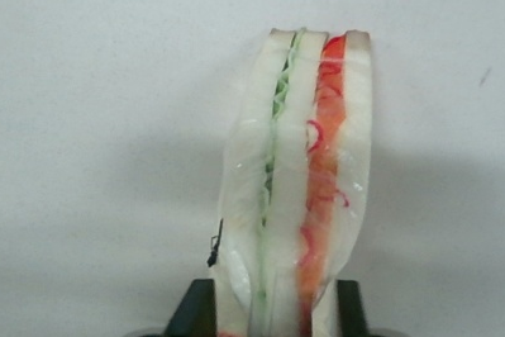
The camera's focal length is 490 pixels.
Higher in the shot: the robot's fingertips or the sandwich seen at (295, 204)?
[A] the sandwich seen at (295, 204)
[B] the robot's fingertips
A
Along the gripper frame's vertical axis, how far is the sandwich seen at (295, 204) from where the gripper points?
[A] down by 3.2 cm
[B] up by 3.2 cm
B
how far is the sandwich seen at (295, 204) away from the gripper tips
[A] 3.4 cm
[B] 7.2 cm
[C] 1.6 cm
A
